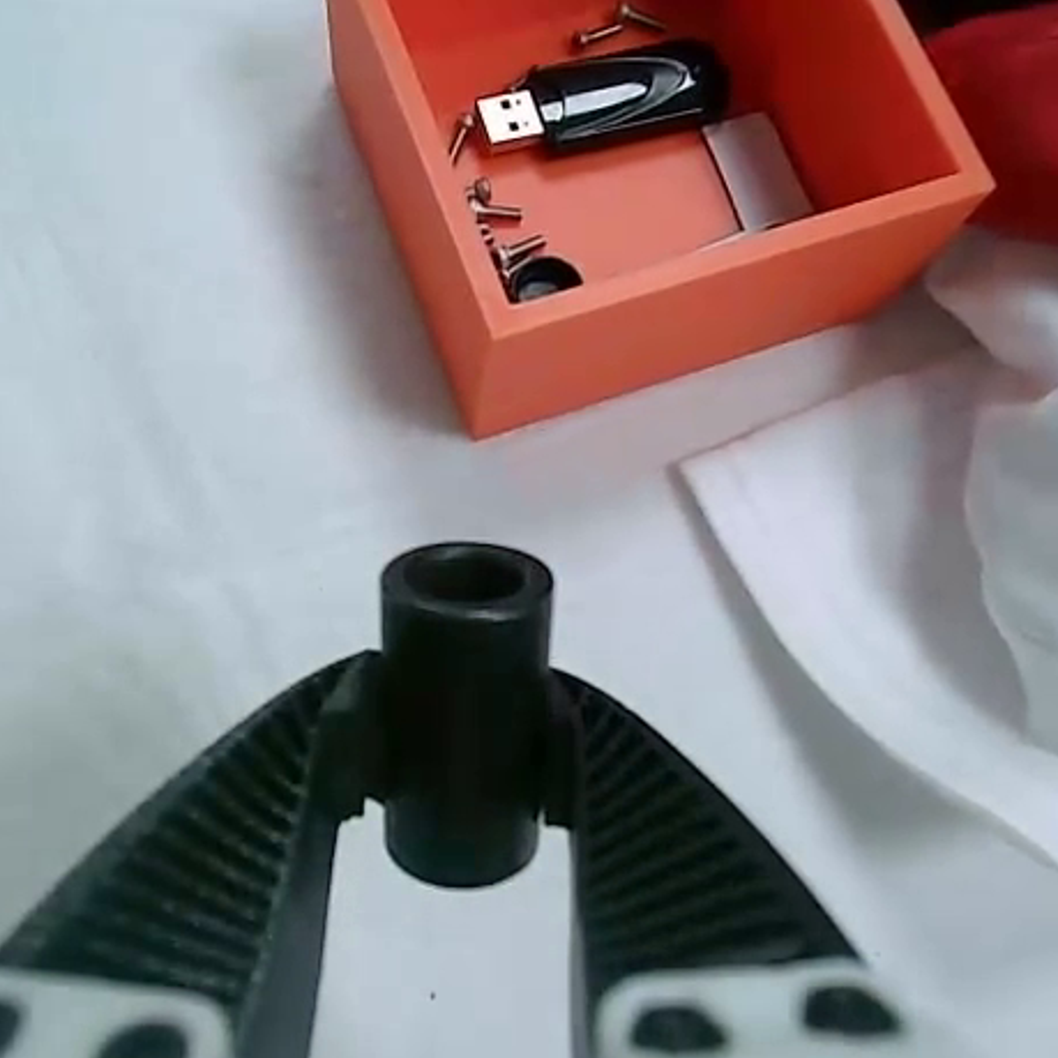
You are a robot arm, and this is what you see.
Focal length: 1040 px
**Does the orange box seen at column 830, row 61 appear to the left or to the right of the USB stick seen at column 655, row 88 in the frame?**
Right.

**Could you check if the white cloth seen at column 973, row 542 is to the left or right of the USB stick seen at column 655, row 88 in this image?**
Right.

**Picture-wise, does getting the white cloth seen at column 973, row 542 to the USB stick seen at column 655, row 88 require moving it down or up?**
Up.

**Is the USB stick seen at column 655, row 88 more than 0.3 inches in width? Reply YES or NO.**
YES.

**Is the white cloth seen at column 973, row 542 down or up from the orange box seen at column 830, row 61 as it appears in the image?**
Down.

